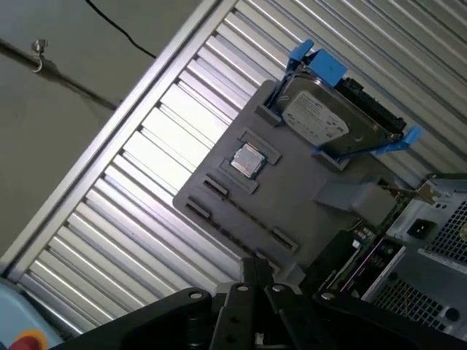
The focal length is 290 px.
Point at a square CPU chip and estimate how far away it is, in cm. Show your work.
Pixel: (249, 160)
Endpoints: (236, 151), (259, 169)
Size in pixels = √((259 - 236)² + (169 - 151)²) = 29 px
True size ≈ 3.6 cm
Depth = focal length × true size / size in pixels = 290 × 3.6 / 29 = 36.0 cm
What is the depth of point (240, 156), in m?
0.359
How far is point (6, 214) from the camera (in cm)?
114.7
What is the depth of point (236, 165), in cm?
35.8
